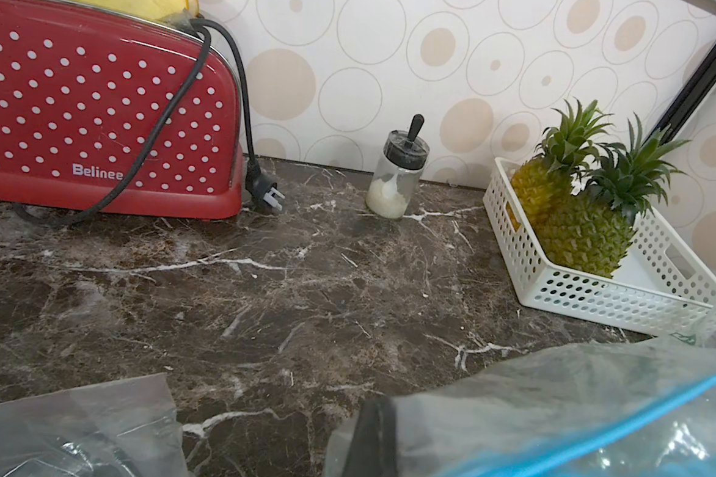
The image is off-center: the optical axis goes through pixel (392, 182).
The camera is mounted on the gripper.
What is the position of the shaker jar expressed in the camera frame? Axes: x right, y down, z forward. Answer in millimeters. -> [21, -46, 555]
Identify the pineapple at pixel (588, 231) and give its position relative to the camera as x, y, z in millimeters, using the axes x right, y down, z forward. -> [263, 56, 543]
